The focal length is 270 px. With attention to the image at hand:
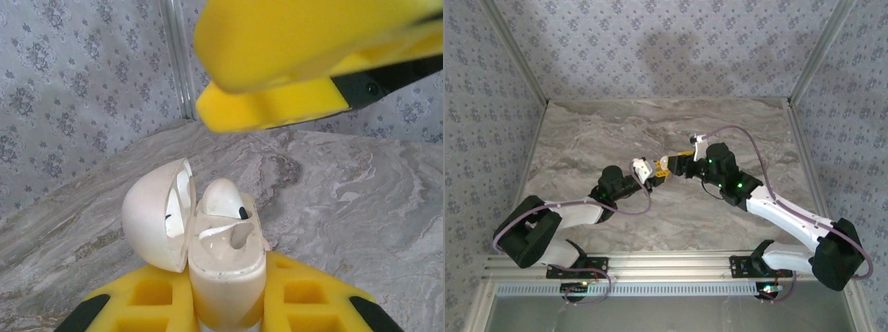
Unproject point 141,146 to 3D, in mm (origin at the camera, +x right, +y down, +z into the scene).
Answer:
(-201, -49, 655)

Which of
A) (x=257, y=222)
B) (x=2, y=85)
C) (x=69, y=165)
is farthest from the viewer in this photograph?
(x=69, y=165)

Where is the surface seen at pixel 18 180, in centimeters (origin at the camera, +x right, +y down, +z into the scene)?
(-37.3, 2.5, 48.5)

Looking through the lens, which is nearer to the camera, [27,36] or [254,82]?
[254,82]

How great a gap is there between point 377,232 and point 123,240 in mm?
336

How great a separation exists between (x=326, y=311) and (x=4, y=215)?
58.1 centimetres

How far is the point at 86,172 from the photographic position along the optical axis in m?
0.571

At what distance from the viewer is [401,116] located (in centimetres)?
59.2

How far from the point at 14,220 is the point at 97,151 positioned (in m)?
0.222

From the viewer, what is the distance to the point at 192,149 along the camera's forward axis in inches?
23.96

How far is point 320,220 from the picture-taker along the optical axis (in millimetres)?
369

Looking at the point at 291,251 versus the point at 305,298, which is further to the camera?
the point at 291,251

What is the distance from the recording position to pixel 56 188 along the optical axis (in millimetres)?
546

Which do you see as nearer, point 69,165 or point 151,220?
point 151,220

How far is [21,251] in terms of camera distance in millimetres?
379

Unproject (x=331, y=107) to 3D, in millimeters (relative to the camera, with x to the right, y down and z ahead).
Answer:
(48, -26, 120)

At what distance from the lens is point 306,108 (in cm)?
11.8

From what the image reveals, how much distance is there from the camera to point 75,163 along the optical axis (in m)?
0.576

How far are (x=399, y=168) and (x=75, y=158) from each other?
62.6 cm

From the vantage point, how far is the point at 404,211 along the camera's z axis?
0.367m

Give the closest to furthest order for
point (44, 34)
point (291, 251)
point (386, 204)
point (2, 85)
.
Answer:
point (291, 251) → point (386, 204) → point (2, 85) → point (44, 34)

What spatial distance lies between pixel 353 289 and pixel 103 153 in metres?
0.651

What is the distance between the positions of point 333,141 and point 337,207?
8.74 inches
